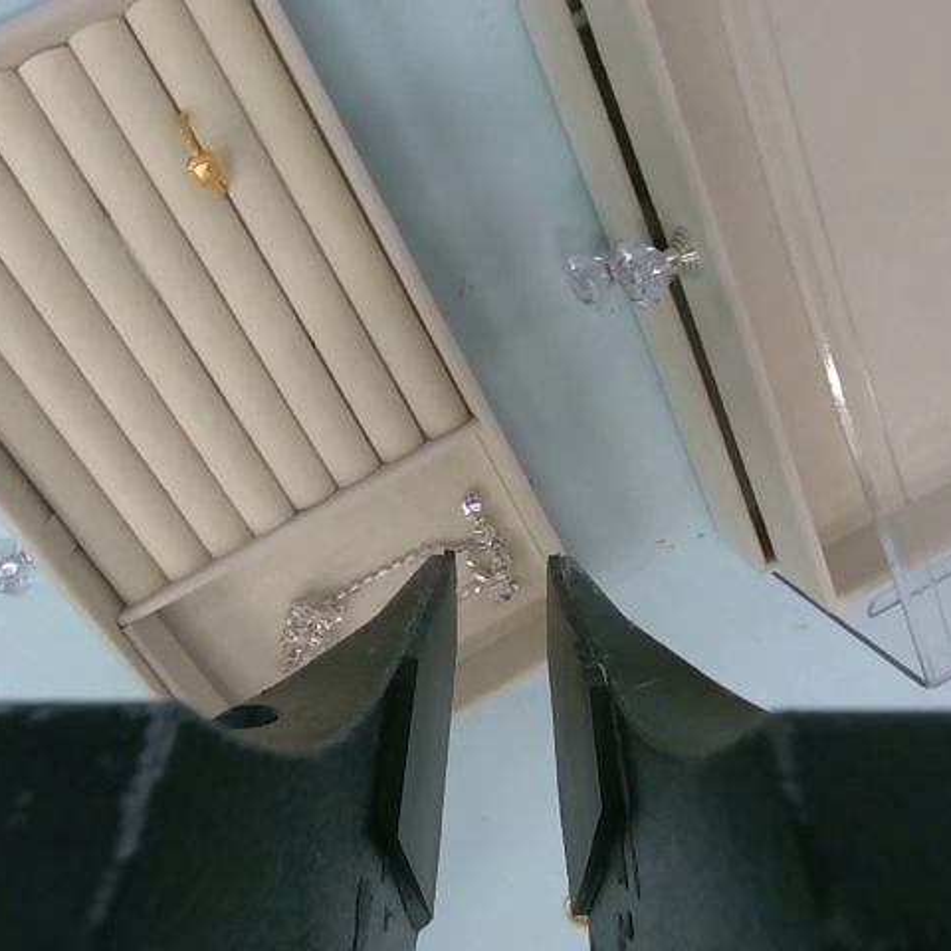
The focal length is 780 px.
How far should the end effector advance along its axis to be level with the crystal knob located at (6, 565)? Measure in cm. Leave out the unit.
4.5
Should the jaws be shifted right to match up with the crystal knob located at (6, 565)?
No
